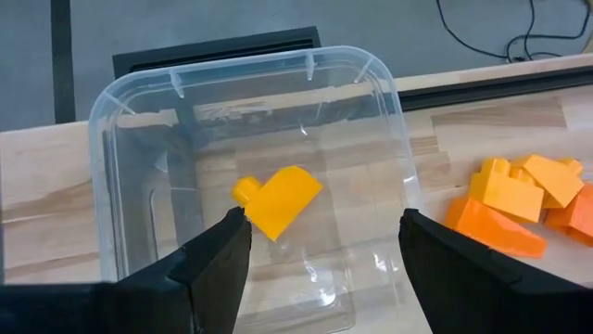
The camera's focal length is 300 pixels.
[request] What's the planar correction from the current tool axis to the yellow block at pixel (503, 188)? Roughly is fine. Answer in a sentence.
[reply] The alignment correction needed for the yellow block at pixel (503, 188) in the gripper's own frame is 21 centimetres to the right and 7 centimetres down.
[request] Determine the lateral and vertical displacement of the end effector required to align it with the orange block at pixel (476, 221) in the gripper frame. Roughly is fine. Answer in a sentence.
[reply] To center the orange block at pixel (476, 221) on the tool axis, the gripper moves 17 centimetres to the right and 10 centimetres down.
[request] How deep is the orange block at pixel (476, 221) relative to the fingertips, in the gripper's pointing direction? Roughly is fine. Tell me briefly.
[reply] 17 centimetres or so.
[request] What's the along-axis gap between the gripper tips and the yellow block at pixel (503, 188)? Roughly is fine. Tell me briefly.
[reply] Roughly 19 centimetres ahead of the tips.
